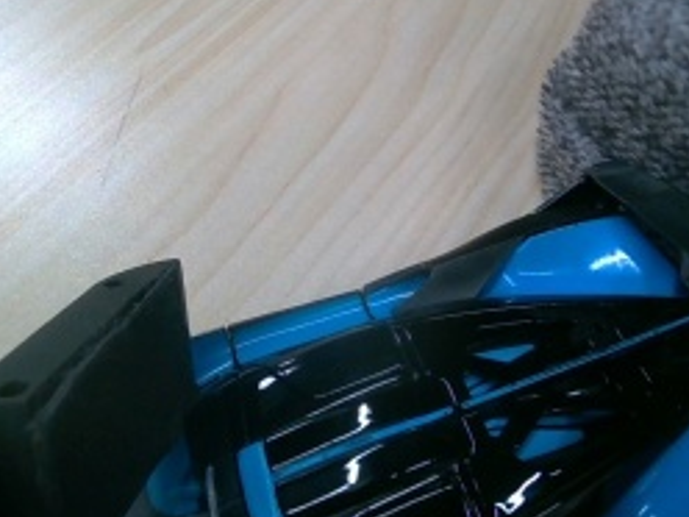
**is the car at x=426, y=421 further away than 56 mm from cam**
yes

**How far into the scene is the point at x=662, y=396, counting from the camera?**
87 mm

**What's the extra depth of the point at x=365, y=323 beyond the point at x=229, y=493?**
20 mm

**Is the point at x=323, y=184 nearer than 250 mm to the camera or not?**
yes

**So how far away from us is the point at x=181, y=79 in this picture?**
179 mm

